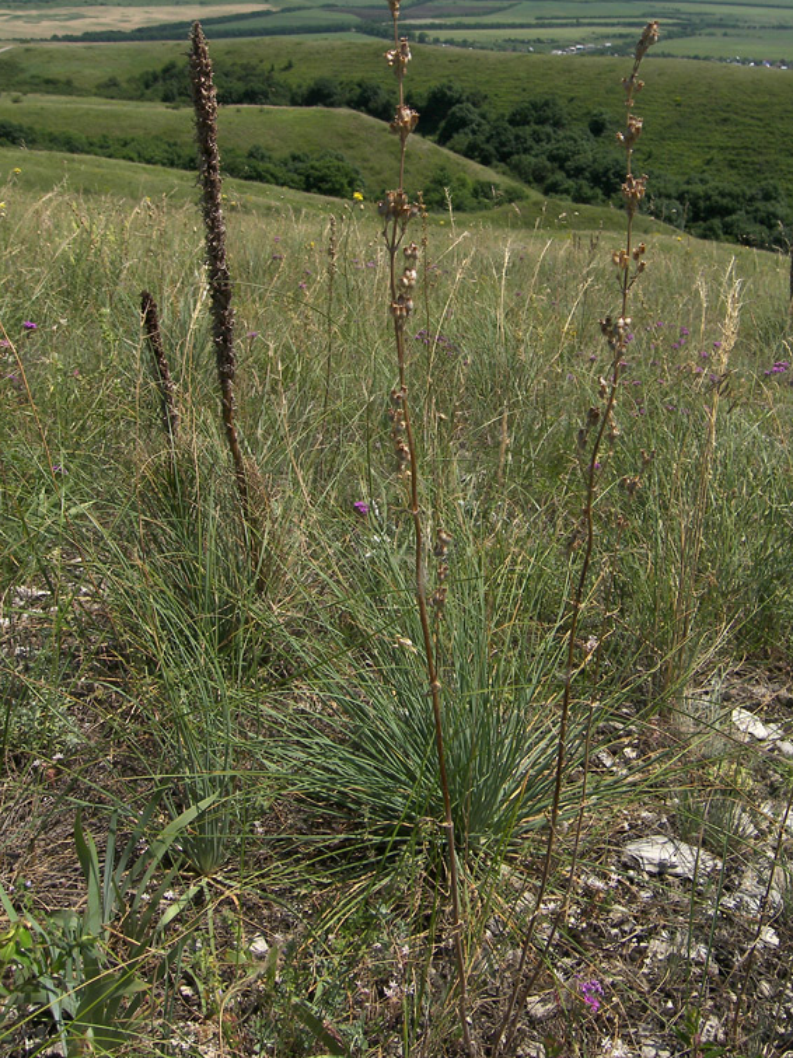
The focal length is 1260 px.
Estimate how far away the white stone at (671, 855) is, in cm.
112.7
